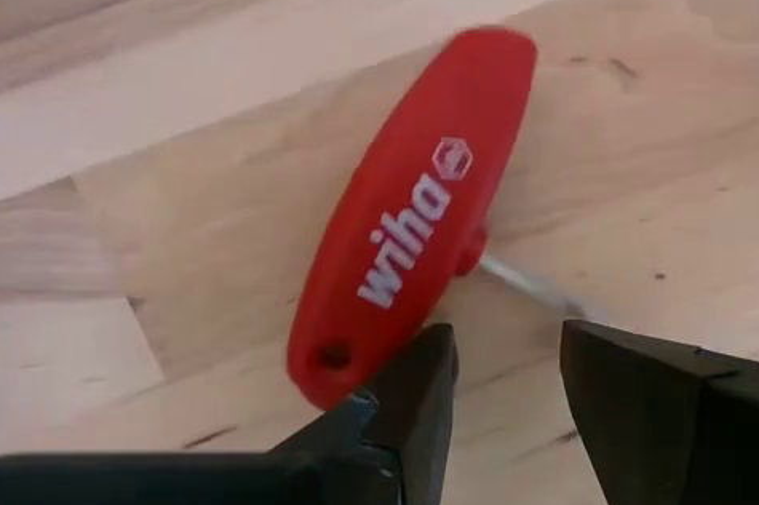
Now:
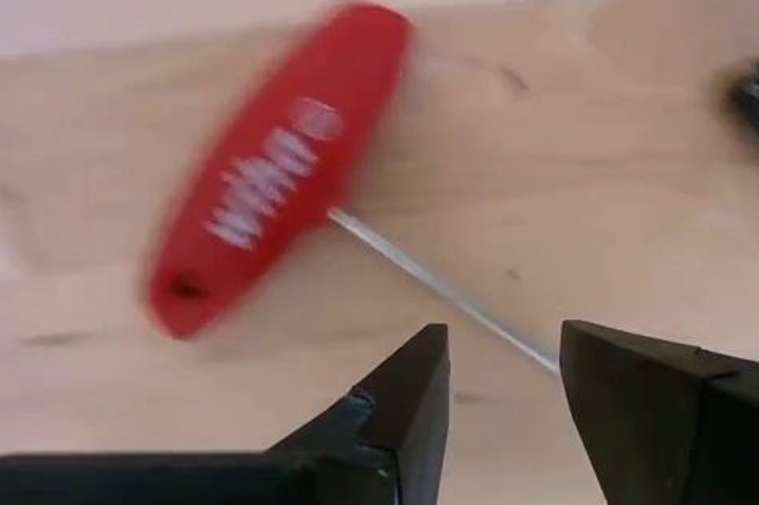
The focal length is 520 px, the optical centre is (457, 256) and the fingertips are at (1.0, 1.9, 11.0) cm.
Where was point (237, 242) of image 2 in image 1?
[376, 300]
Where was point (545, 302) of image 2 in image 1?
[695, 300]
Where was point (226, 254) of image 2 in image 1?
[367, 316]
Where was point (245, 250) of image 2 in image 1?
[384, 306]
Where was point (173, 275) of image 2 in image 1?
[317, 348]
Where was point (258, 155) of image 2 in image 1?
[392, 208]
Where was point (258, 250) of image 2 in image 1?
[397, 304]
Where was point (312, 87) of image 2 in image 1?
[439, 124]
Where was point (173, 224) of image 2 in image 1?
[310, 295]
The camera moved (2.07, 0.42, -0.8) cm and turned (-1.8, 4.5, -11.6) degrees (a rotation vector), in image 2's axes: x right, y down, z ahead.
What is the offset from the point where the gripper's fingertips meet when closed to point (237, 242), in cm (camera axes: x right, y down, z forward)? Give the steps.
In image 1: (376, 300)
Lens distortion: small
With the camera's turn undone = (376, 300) rotated by (1.8, -4.5, 11.6) degrees = (328, 263)
Parallax in x = 328 - 237 = 91 px
Pixels from centre = 328 - 457 = -129 px
Depth = (focal length * move right - pixels from centre * move ahead) / parallax = (520 * 2.07 - (-129) * (-0.8)) / 91 = (1076.4 - 103.2) / 91 = 973.2 / 91 = 10.7 cm
Right of the camera = (x - centre x) * depth / focal length = (237 - 457) * 10.7 / 520 = -4.5 cm
Down from the camera = (y - centre y) * depth / focal length = (242 - 256) * 10.7 / 520 = -0.3 cm
Offset = (right, down, depth) - fingertips = (-4.5, -0.3, 10.7) - (1.0, 1.9, 11.0) = (-5.5, -2.2, -0.3) cm
Between the fingers? no
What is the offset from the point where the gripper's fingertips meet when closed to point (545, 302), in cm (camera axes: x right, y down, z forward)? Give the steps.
In image 1: (695, 300)
Lens distortion: small
With the camera's turn undone = (695, 300) rotated by (1.8, -4.5, 11.6) degrees = (635, 324)
Parallax in x = 635 - 545 = 90 px
Pixels from centre = 635 - 457 = 178 px
Depth = (focal length * move right - pixels from centre * move ahead) / parallax = (520 * 2.07 - 178 * (-0.8)) / 90 = (1076.4 - (-142.4)) / 90 = 1218.8 / 90 = 13.5 cm
Right of the camera = (x - centre x) * depth / focal length = (545 - 457) * 13.5 / 520 = 2.3 cm
Down from the camera = (y - centre y) * depth / focal length = (302 - 256) * 13.5 / 520 = 1.2 cm
Offset = (right, down, depth) - fingertips = (2.3, 1.2, 13.5) - (1.0, 1.9, 11.0) = (1.3, -0.7, 2.5) cm
Between the fingers? no
